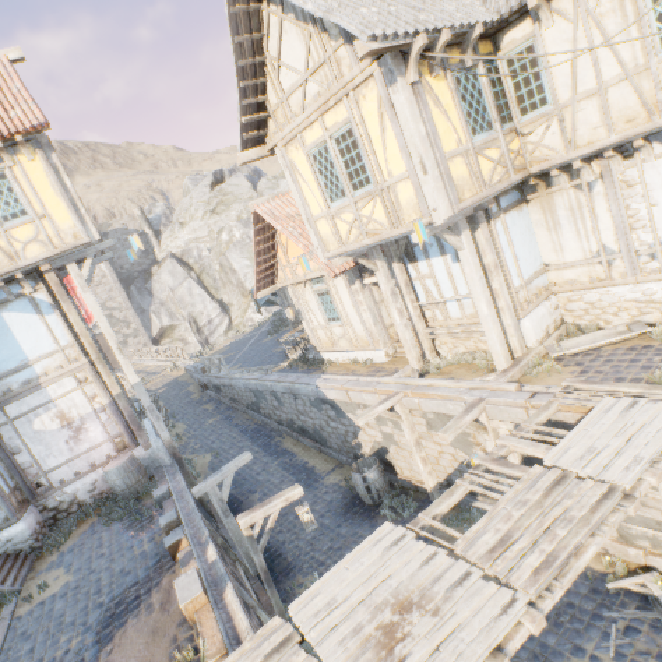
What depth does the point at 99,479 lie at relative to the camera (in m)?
12.7

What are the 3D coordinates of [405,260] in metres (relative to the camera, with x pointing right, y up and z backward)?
(2.04, 1.94, -12.66)

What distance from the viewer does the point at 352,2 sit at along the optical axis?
8168mm

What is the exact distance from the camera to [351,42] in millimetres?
8301

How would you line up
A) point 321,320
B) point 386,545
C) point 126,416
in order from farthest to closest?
point 321,320 > point 126,416 > point 386,545

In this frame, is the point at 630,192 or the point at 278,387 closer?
the point at 630,192

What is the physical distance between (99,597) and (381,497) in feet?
25.6

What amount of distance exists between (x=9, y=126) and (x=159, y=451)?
9.72 meters

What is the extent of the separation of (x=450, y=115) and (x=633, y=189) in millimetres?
4088

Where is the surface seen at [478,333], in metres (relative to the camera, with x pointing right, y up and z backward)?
(3.67, -0.07, -11.48)

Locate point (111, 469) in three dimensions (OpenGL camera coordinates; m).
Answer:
(-6.12, -3.86, -11.90)

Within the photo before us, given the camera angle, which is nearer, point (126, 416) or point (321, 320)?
point (126, 416)

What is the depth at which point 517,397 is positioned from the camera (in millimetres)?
9276

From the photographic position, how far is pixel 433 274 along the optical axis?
477 inches

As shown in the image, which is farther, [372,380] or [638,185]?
[372,380]

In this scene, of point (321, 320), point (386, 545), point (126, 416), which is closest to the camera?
point (386, 545)

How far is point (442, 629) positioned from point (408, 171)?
7.33 metres

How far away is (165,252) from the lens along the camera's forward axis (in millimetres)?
49916

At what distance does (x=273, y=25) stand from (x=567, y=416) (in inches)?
382

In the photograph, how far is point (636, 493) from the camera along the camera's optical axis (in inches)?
233

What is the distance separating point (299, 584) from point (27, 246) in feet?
37.6

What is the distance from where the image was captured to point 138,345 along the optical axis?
45.8 meters

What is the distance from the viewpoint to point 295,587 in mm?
11277
